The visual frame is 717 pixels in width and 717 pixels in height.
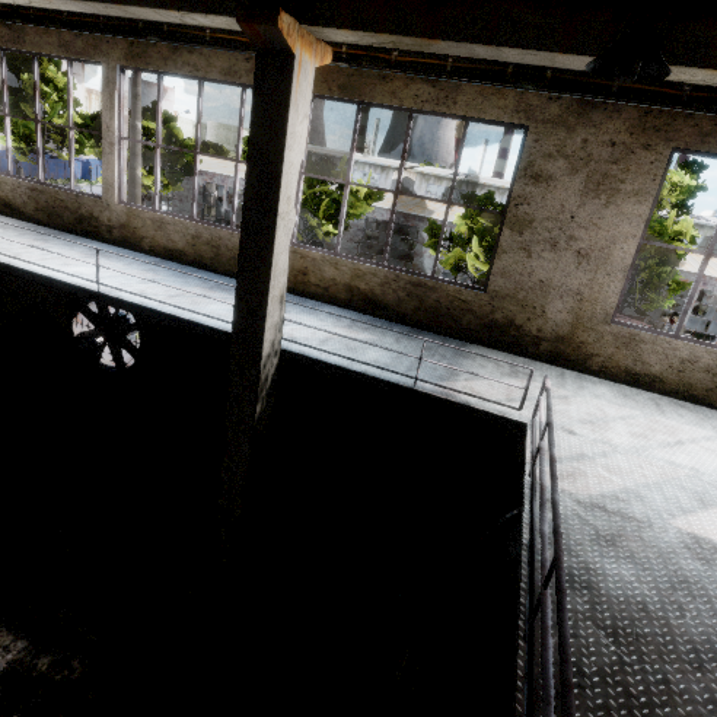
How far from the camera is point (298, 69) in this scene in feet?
15.6

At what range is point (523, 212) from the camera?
710cm

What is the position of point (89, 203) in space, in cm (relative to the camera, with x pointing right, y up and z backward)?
(-575, 338, -1005)

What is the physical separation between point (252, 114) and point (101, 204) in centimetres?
659

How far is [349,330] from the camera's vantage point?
7.64 meters

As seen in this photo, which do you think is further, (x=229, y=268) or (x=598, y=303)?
(x=229, y=268)

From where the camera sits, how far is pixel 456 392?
19.8 ft

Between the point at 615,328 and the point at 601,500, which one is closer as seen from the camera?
the point at 601,500

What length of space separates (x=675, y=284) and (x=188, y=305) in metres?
20.8

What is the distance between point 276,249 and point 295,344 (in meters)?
1.61

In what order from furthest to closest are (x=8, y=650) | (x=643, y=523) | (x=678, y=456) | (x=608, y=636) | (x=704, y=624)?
(x=8, y=650), (x=678, y=456), (x=643, y=523), (x=704, y=624), (x=608, y=636)

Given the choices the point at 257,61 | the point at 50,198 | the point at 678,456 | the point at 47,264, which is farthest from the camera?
the point at 50,198

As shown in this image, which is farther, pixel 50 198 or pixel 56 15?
pixel 50 198

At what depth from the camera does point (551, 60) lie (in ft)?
13.4

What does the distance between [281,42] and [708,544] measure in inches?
240

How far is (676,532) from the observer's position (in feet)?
13.4

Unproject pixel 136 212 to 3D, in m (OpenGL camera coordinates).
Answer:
(-4.60, 3.09, -9.69)

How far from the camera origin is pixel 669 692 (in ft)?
8.93

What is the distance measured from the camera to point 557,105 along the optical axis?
21.3ft

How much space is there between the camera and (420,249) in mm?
29209

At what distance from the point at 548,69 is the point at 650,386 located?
199 inches

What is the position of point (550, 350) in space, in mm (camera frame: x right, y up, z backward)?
(3191, 165, -7621)

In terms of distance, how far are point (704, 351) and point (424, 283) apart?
4.40 metres
